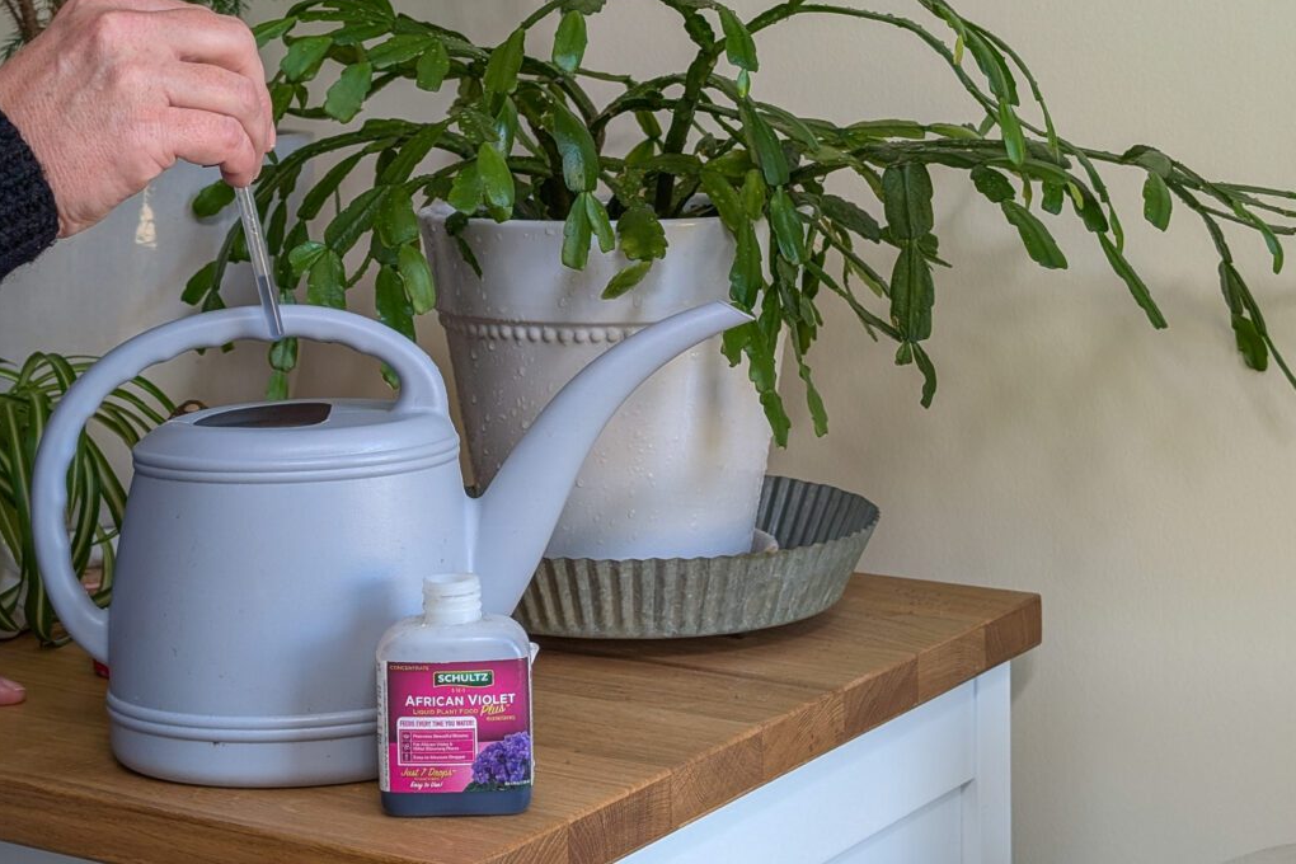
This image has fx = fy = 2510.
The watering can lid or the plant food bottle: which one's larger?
The watering can lid
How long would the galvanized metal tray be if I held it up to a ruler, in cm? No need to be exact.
19 centimeters
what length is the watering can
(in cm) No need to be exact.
32 centimeters
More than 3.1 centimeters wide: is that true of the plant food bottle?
Yep
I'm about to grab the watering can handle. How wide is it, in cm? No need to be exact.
18 centimeters
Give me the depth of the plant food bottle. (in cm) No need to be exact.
105 centimeters
